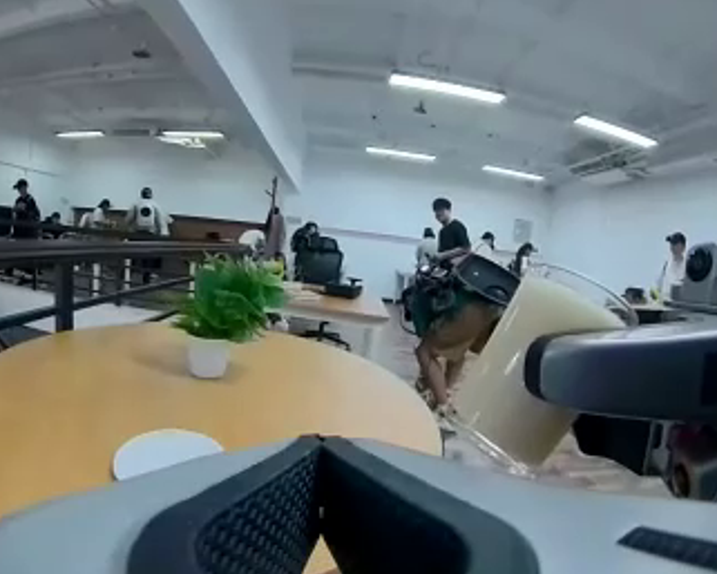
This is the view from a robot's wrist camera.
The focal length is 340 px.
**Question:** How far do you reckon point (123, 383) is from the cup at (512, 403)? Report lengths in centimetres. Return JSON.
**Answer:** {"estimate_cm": 70.7}

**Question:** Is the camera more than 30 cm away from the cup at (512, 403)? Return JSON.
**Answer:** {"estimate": false}

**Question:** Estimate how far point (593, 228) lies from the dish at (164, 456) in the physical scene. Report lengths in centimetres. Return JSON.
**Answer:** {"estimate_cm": 715.1}

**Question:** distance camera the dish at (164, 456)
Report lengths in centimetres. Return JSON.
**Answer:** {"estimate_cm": 38.7}

